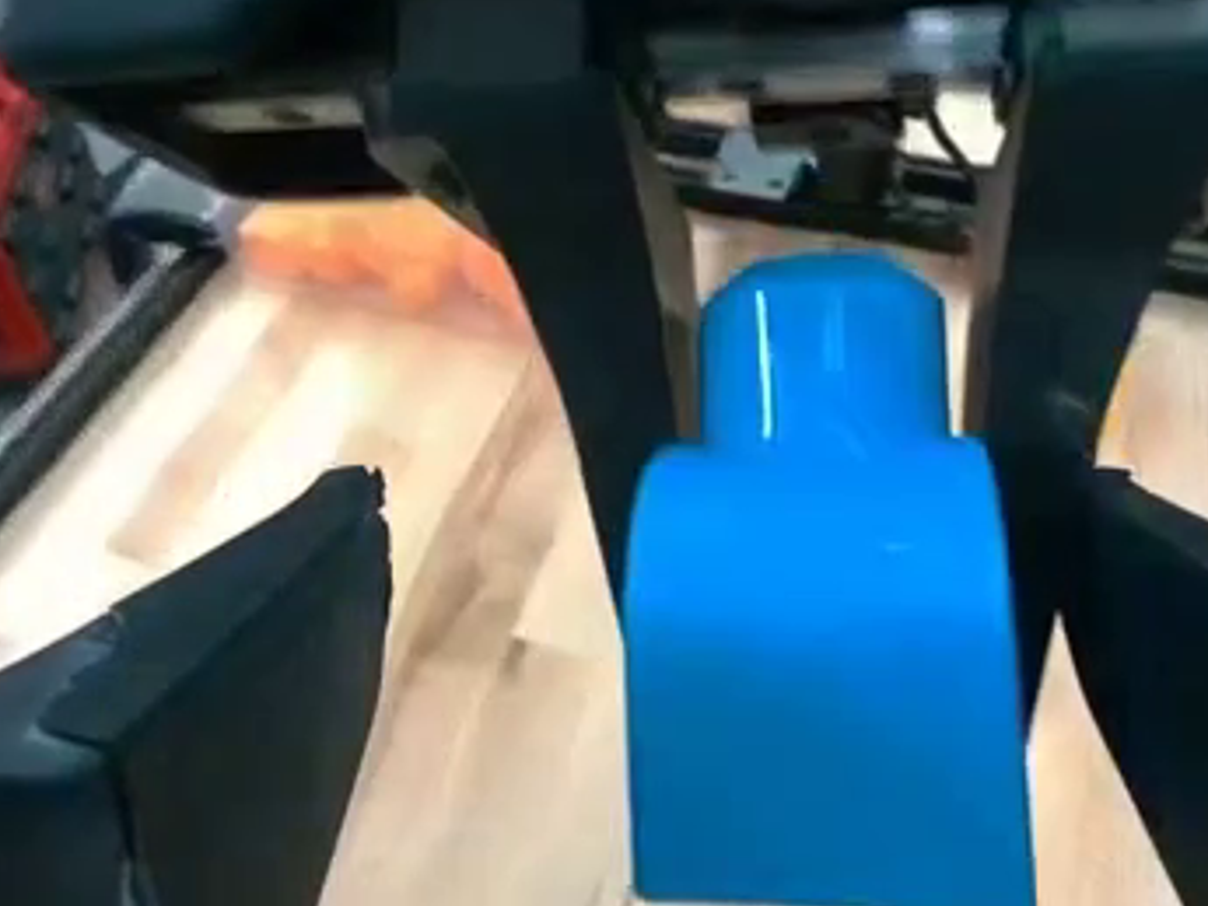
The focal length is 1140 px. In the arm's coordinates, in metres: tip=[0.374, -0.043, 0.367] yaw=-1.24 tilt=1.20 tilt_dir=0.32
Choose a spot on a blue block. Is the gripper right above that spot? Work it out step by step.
Blue block: at (821, 690)
Going straight down, the gripper lands at: (731, 520)
Gap right in the picture ≈ 0.006 m
Gap up in the picture ≈ -0.021 m
Picture right, in the arm's axes = (cos(yaw), sin(yaw)) = (cos(-1.24), sin(-1.24)) = (0.325, -0.946)
Picture up, in the arm's axes = (-sin(yaw), cos(yaw)) = (0.946, 0.325)
Move = gap right * picture right + gap up * picture up = 0.006 * (0.325, -0.946) + (-0.021) * (0.946, 0.325) = (-0.018, -0.013) m
New position = tip + move = (0.374, -0.043) + (-0.018, -0.013) = (0.356, -0.056) m
Distance to move = sqrt((-0.018)^2 + (-0.013)^2) = 0.022 m
Lined up (within 0.02 m)? 0.022 >= 0.02, so no
